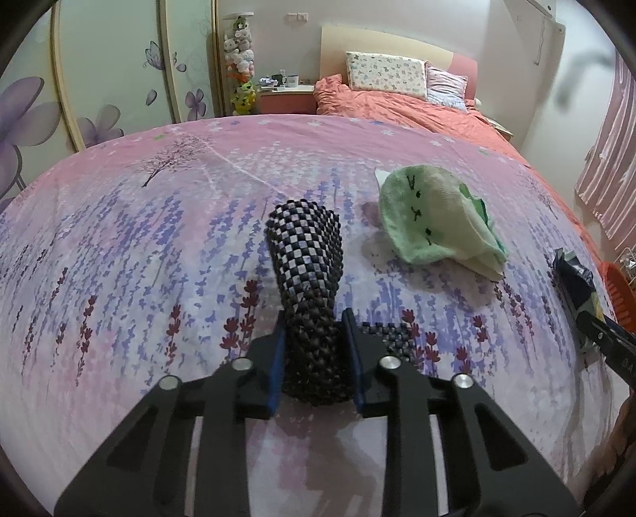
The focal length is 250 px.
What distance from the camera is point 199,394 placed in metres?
0.061

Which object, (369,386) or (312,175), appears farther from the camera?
(312,175)

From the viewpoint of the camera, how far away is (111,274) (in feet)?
0.455

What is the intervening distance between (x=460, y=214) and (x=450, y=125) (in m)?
1.554

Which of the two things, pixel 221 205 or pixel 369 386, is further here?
pixel 221 205

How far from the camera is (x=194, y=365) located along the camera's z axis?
0.109 metres

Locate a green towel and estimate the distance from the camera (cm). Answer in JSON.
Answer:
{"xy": [433, 219], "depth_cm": 14.9}

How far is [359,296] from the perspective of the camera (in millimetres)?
143

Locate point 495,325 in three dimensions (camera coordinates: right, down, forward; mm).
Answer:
(121, 45, 130)

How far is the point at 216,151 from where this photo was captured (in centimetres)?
25.6

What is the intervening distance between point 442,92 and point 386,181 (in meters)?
2.134

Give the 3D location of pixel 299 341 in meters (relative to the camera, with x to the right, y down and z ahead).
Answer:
(-0.007, 0.034, 0.098)

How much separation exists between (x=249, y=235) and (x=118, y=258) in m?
0.115

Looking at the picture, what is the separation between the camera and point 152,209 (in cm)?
18.6

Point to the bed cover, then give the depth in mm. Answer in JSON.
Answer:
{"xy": [139, 247], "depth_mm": 157}

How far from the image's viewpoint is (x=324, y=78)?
1.470 m

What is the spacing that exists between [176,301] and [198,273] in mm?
24

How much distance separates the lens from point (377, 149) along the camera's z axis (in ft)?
0.890

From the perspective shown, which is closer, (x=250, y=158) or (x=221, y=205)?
(x=221, y=205)
